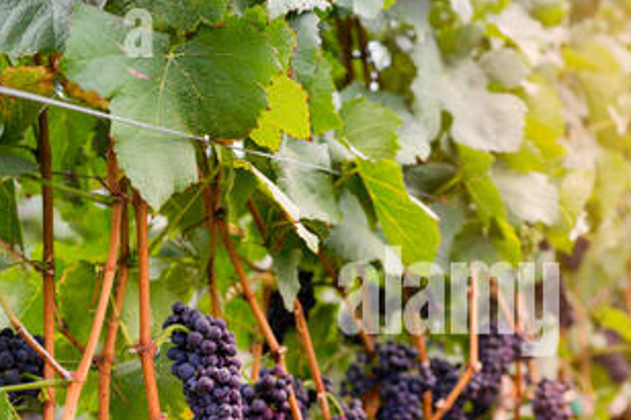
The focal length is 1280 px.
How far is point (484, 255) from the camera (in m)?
1.479
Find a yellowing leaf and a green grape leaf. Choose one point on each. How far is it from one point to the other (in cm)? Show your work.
Yellowing leaf: pixel (283, 113), depth ~ 103.1 cm
Green grape leaf: pixel (171, 93), depth ~ 98.1 cm
Offset across the image ~ 8.0 cm
Depth offset = 103.1 - 98.1 = 5.0 cm
Total distance = sqrt(offset across the image**2 + depth offset**2) = sqrt(8.0**2 + 5.0**2) = 9.4 cm
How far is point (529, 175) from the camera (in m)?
1.489
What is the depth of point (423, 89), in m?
1.363
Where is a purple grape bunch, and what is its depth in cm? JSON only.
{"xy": [212, 390], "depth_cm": 99.6}
